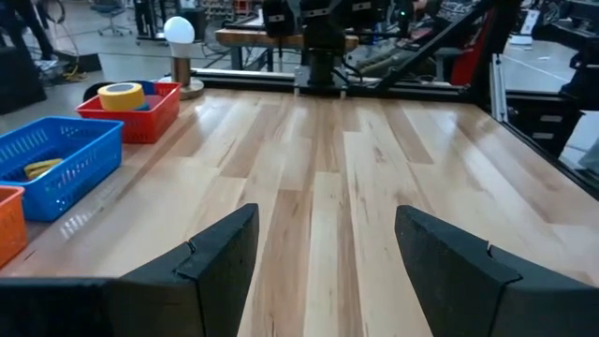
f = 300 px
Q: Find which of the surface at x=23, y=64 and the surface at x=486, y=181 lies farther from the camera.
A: The surface at x=23, y=64, it's more distant.
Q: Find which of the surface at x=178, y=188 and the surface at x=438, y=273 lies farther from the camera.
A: The surface at x=178, y=188, it's more distant.
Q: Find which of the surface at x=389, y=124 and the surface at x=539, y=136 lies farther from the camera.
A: The surface at x=539, y=136, it's more distant.
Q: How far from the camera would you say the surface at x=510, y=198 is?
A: It's about 15 inches away.
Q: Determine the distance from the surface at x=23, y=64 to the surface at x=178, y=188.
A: Around 143 inches, point to point.
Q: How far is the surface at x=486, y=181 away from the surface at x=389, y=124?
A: Around 8 inches.
